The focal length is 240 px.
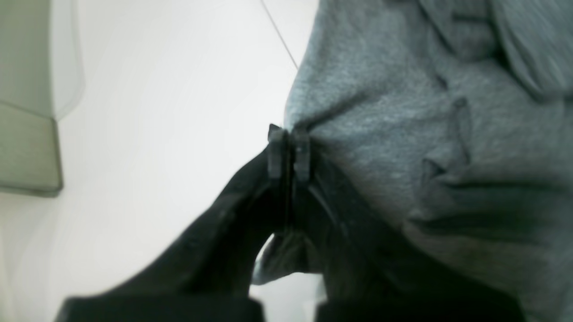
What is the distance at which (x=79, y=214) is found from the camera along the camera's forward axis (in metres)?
0.29

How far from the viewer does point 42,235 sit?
0.997 feet

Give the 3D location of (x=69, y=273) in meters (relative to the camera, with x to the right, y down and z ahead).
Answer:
(-0.257, 0.128, 0.277)

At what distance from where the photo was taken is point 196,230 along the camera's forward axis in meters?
0.07

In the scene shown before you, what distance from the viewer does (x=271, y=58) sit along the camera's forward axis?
0.747 feet

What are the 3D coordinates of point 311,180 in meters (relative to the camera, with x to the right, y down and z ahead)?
(0.007, 0.006, 0.086)

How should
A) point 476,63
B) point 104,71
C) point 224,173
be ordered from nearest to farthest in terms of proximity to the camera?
point 476,63 < point 224,173 < point 104,71

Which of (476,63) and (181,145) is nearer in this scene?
(476,63)

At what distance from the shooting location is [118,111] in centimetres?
29.8

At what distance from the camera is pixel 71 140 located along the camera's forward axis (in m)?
0.32

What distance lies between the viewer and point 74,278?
0.27 metres

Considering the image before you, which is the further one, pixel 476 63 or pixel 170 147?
pixel 170 147

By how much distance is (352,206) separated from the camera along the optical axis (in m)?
0.07

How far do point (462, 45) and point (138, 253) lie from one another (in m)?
0.32

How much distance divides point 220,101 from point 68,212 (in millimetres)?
245

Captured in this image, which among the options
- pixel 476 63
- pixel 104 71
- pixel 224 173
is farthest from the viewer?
pixel 104 71

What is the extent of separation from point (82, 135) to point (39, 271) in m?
0.18

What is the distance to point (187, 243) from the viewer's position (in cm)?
6.1

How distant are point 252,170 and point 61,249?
1.136ft

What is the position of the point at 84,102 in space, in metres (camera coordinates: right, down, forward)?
(-0.277, -0.082, 0.322)

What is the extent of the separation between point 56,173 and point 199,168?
0.21 meters

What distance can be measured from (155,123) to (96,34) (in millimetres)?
178
